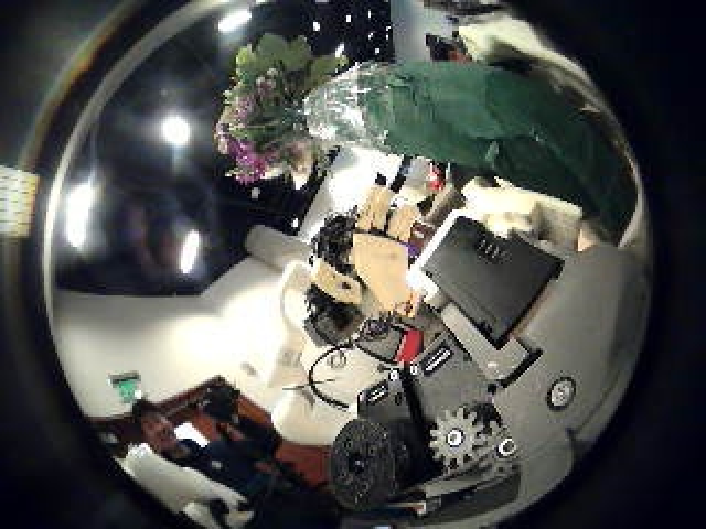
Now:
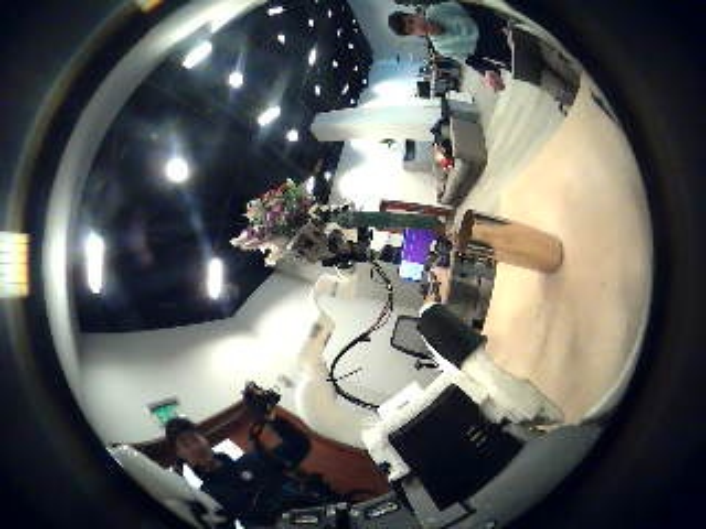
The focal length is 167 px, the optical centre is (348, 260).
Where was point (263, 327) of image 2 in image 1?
[228, 309]
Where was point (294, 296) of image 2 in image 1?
[261, 282]
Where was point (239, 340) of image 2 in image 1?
[204, 320]
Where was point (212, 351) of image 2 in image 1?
[177, 329]
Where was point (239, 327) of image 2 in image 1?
[205, 307]
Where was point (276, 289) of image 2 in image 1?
[244, 273]
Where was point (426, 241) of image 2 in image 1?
hidden
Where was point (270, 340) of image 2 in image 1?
[236, 325]
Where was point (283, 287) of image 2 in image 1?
[251, 271]
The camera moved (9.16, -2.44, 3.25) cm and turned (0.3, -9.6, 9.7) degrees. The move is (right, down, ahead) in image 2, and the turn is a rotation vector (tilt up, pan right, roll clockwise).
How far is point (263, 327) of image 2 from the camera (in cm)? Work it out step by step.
Match in image 1: (228, 309)
Lens distortion: too large to triangulate
Depth ~ 221.7 cm
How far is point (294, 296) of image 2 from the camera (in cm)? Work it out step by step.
Match in image 1: (261, 282)
Lens distortion: small
Without the rotation = (261, 282) rotated by (-0.3, 9.6, -9.7) degrees = (298, 293)
Shift in x = 298 - 294 = 4 px, too small to triangulate
Depth ~ 267.6 cm
